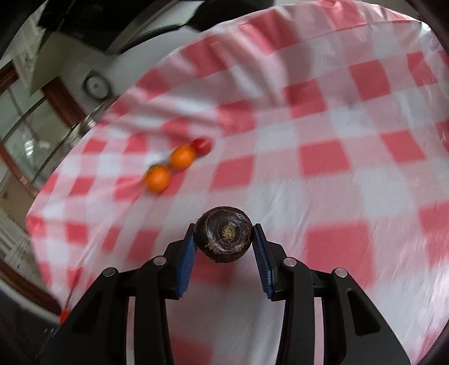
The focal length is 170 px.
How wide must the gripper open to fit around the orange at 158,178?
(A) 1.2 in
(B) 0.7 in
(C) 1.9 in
C
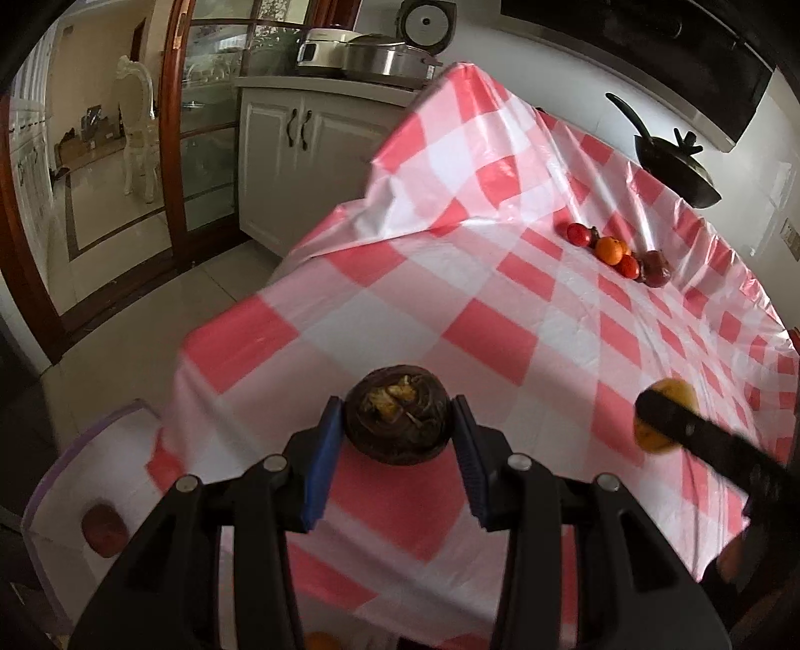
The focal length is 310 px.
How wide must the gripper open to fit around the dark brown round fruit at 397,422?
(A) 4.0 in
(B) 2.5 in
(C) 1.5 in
C
